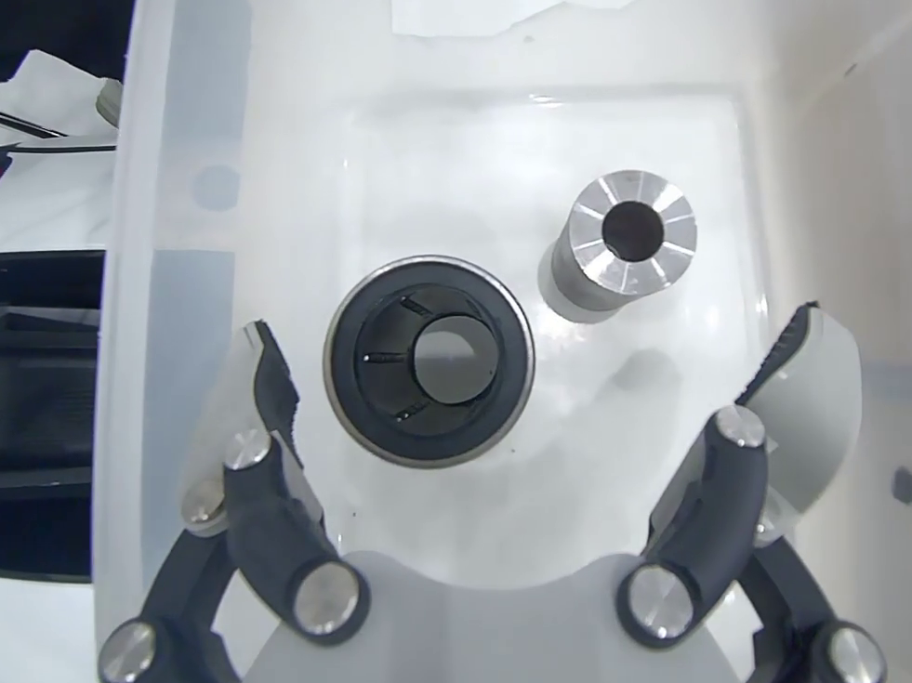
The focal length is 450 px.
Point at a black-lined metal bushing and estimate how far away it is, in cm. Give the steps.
Position in the image: (381, 402)
Edges: (323, 361), (534, 361)
Size in pixels = 534 - 323 = 211 px
Physical size ≈ 5.0 cm
Depth = focal length · physical size / size in pixels = 450 · 5.0 / 211 = 10.7 cm
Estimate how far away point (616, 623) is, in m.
0.055
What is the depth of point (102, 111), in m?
0.599
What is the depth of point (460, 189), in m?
0.184
